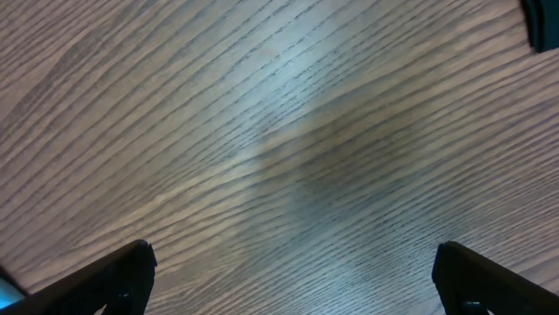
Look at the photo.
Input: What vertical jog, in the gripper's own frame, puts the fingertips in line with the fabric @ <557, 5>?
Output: Relative to where the jaws point in the wrist view, the fabric @ <557, 5> is 7.4 cm up.
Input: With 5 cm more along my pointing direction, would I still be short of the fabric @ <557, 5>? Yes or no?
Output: yes
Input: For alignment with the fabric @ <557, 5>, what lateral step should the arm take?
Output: The side offset from the fingertips to the fabric @ <557, 5> works out to 15.0 cm to the right.
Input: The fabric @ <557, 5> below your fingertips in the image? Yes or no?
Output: No.
